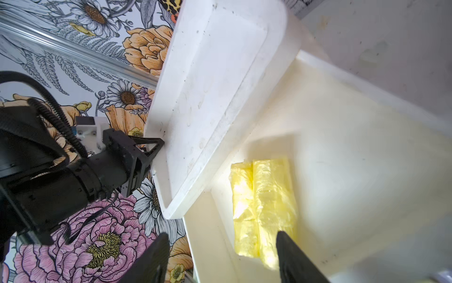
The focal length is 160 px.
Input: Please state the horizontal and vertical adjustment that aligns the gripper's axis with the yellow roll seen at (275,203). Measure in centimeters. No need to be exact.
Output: Right 5 centimeters and down 3 centimeters.
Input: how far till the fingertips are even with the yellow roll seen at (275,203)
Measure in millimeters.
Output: 56 millimeters.
